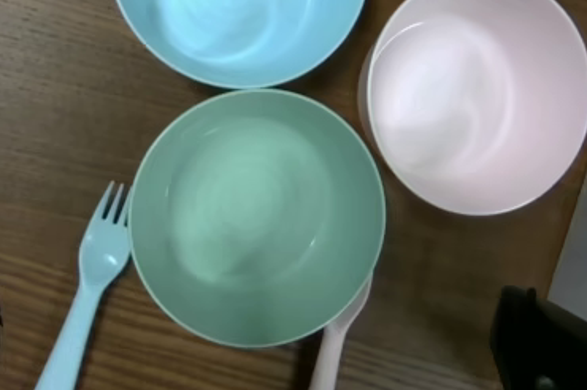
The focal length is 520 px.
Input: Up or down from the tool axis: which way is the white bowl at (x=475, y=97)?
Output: down
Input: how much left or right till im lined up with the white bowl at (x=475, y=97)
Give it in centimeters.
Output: 13.1 centimeters to the right
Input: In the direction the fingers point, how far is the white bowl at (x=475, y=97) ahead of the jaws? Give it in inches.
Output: 8.0 inches
